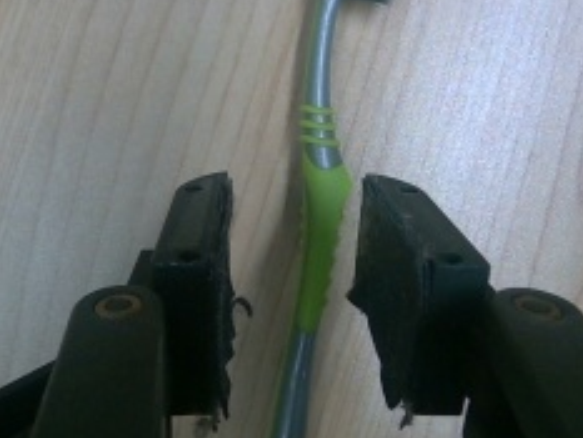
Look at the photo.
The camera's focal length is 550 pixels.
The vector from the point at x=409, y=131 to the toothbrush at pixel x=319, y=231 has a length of 3.3 centimeters.
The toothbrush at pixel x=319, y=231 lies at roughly 12.7 centimeters from the camera.
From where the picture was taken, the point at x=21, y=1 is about 12.7 centimeters away.
